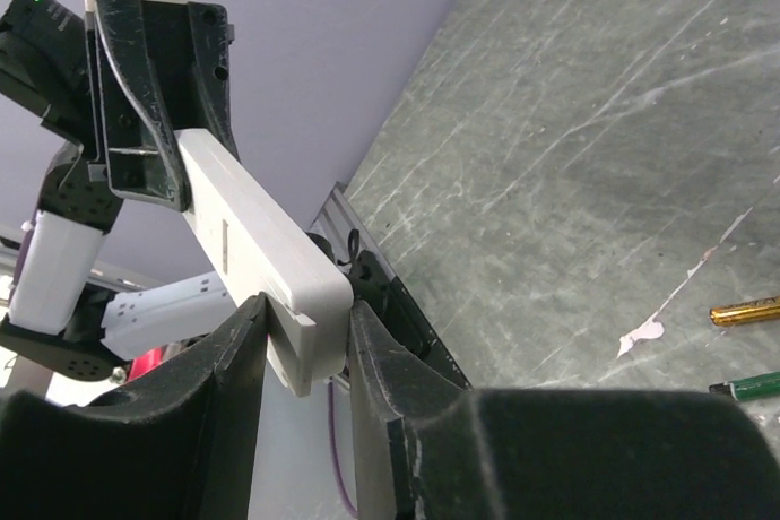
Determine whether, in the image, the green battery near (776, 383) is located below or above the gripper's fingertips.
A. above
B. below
B
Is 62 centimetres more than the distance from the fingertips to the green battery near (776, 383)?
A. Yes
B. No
A
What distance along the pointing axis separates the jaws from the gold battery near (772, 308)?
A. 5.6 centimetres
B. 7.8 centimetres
A
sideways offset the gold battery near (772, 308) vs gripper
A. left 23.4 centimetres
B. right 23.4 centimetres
B
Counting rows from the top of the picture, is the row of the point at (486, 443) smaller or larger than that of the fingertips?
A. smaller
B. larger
B
